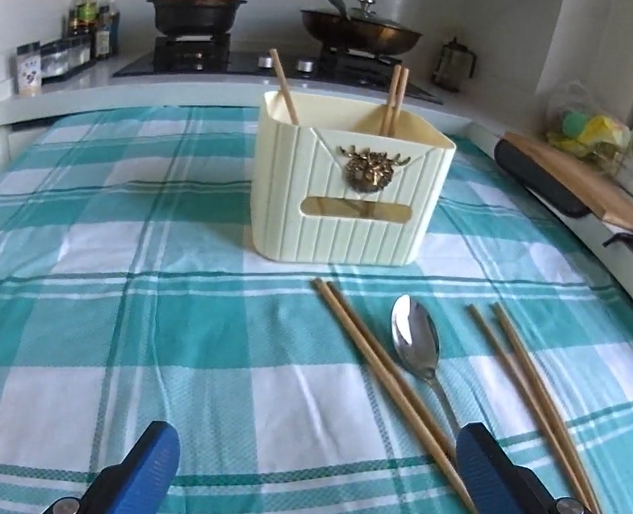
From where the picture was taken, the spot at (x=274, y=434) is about 20.9 centimeters away.
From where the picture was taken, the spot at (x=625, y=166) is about 76.1 centimeters away.
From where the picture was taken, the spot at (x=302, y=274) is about 33.3 centimeters away.
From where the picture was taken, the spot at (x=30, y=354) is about 21.6 centimeters away.
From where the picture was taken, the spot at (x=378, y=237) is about 34.4 centimeters away.
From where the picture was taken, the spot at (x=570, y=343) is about 32.5 centimeters away.
